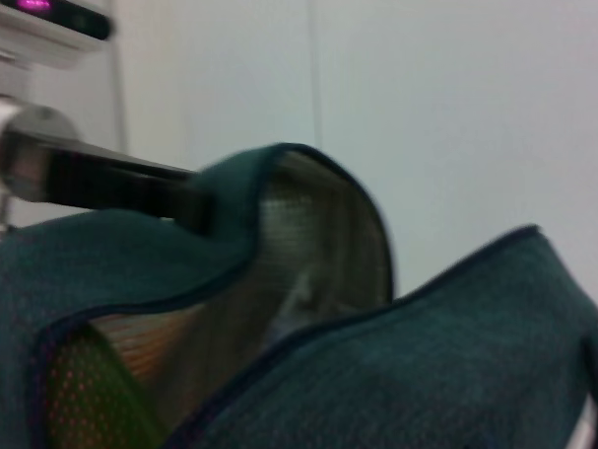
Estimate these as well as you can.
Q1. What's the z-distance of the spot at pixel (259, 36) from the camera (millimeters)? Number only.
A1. 795

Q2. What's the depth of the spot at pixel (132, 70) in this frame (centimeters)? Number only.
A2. 123.0

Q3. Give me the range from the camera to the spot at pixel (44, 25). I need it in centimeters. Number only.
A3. 36.6

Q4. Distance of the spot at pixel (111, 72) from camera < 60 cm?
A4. no

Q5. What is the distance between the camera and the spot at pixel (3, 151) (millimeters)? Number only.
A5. 337

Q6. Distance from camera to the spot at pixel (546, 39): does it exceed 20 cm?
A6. yes

